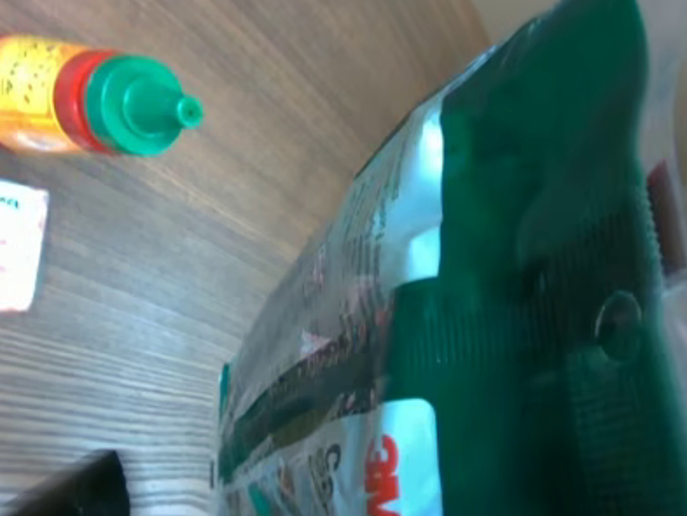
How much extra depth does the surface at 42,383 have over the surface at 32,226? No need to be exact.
approximately 0.05 m

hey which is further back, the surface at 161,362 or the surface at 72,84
the surface at 161,362

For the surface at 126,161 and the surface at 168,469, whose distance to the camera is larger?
the surface at 168,469

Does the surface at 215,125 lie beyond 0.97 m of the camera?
no

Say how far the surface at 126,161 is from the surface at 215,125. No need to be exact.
approximately 0.08 m

